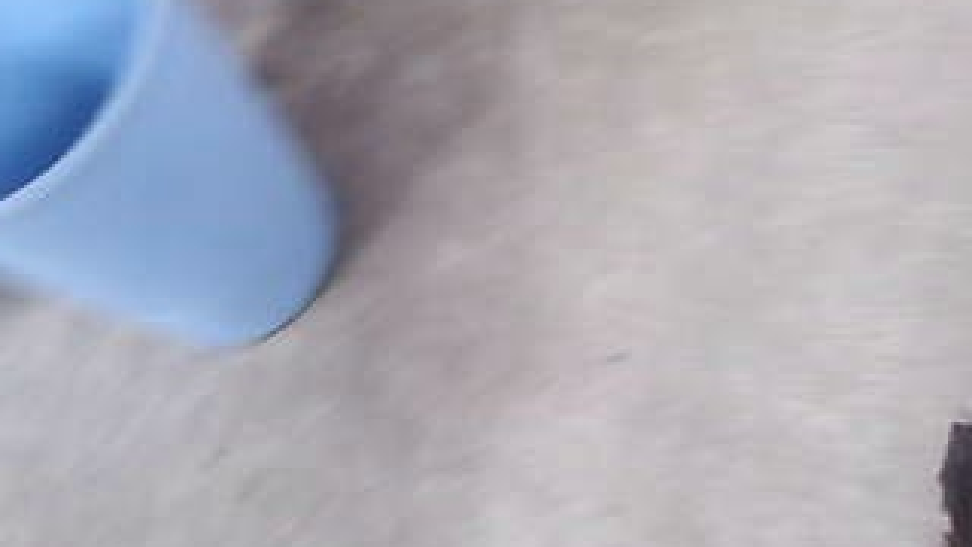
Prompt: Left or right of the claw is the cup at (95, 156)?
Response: left

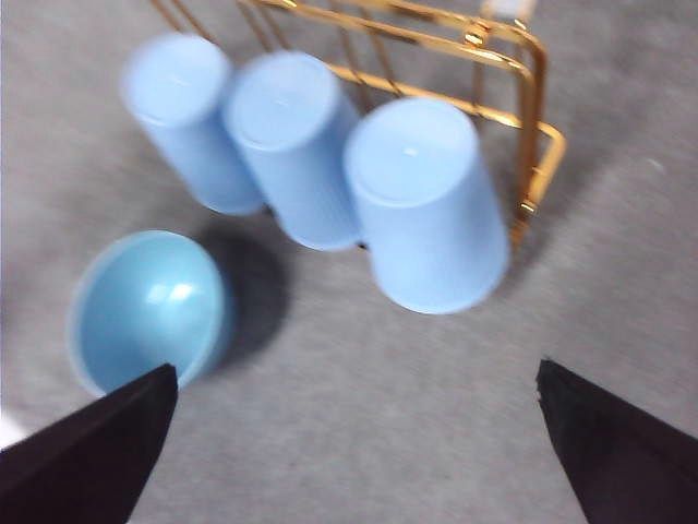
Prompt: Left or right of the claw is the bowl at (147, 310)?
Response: left

